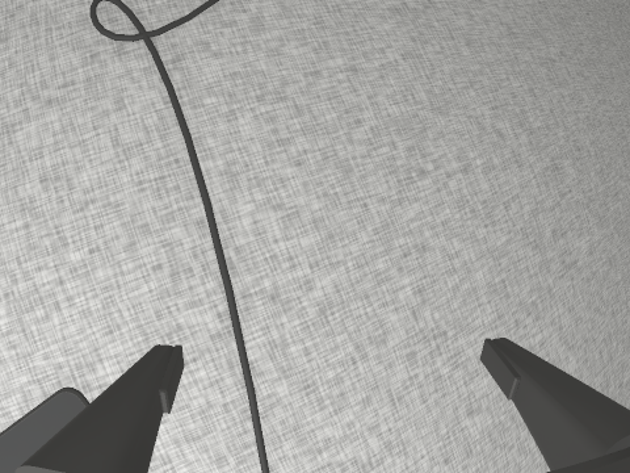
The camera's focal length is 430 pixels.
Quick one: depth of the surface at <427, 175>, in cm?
around 31.0 cm
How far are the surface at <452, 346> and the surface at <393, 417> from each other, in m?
around 0.067 m
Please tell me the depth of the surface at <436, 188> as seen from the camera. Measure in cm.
around 31.1 cm
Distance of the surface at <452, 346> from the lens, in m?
around 0.295 m
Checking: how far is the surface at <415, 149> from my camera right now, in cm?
around 31.0 cm
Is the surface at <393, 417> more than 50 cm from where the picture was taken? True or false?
false
